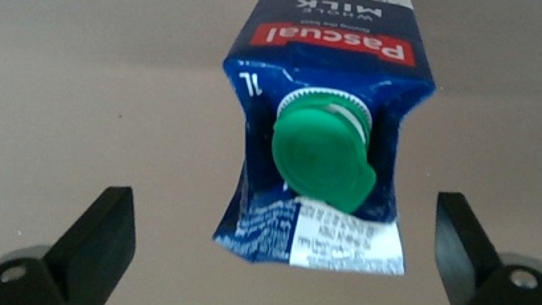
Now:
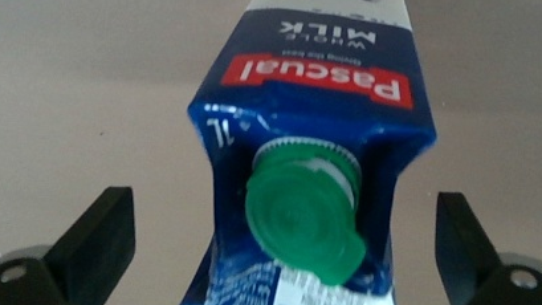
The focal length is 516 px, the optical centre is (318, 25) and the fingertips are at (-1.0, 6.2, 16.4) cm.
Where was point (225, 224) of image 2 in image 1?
[255, 163]
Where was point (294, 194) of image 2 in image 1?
[314, 133]
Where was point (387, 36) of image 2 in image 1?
[392, 12]
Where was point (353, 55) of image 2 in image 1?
[362, 25]
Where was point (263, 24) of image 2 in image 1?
[281, 1]
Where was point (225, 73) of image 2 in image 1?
[253, 36]
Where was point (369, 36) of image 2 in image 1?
[375, 11]
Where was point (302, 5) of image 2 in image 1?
out of view
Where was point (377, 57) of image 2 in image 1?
[383, 27]
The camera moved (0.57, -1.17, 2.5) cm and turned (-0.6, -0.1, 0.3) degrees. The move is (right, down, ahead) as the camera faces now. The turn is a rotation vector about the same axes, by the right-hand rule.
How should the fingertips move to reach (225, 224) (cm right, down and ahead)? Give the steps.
Same point in image 1: (255, 163)
Lens distortion: small
Without the rotation = (255, 163) rotated by (0.6, 0.1, -0.3) degrees = (257, 158)
Shift in y = 158 - 224 = -66 px
Pixels from centre = 158 - 25 = 133 px
Depth = (focal length × move down - pixels from centre × move ahead) / shift = (516 × (-1.17) - 133 × 2.5) / (-66) = (-603.72 - 332.5) / (-66) = -936.22 / (-66) = 14.2 cm
Right of the camera = (x - centre x) × depth / focal length = (225 - 318) × 14.2 / 516 = -2.6 cm
Down from the camera = (y - centre y) × depth / focal length = (224 - 25) × 14.2 / 516 = 5.5 cm
Offset = (right, down, depth) - fingertips = (-2.6, 5.5, 14.2) - (-1.0, 6.2, 16.4) = (-1.6, -0.7, -2.2) cm
Between the fingers? yes
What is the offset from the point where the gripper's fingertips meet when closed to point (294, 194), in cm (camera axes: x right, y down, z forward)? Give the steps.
Same point in image 1: (314, 133)
Lens distortion: small
Without the rotation = (314, 133) rotated by (0.6, 0.1, -0.3) degrees = (315, 127)
Shift in y = 127 - 194 = -67 px
Pixels from centre = 127 - 25 = 102 px
Depth = (focal length × move down - pixels from centre × move ahead) / shift = (516 × (-1.17) - 102 × 2.5) / (-67) = (-603.72 - 255) / (-67) = -858.72 / (-67) = 12.8 cm
Right of the camera = (x - centre x) × depth / focal length = (294 - 318) × 12.8 / 516 = -0.6 cm
Down from the camera = (y - centre y) × depth / focal length = (194 - 25) × 12.8 / 516 = 4.2 cm
Offset = (right, down, depth) - fingertips = (-0.6, 4.2, 12.8) - (-1.0, 6.2, 16.4) = (0.4, -2.0, -3.6) cm
Between the fingers? no
